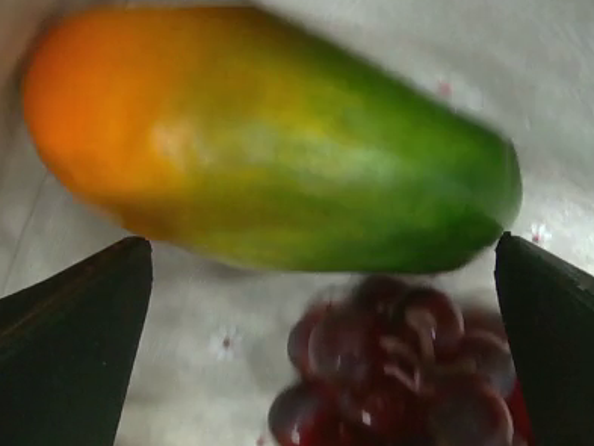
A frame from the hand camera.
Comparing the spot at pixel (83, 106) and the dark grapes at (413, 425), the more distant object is the dark grapes at (413, 425).
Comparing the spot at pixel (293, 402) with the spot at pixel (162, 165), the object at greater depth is the spot at pixel (293, 402).
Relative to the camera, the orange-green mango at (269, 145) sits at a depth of 12 centimeters.
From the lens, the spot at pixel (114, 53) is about 13 centimeters away.
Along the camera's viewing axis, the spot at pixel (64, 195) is 18 centimeters out.
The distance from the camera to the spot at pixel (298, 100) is 12 centimeters.
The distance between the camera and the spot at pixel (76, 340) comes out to 11 centimeters.
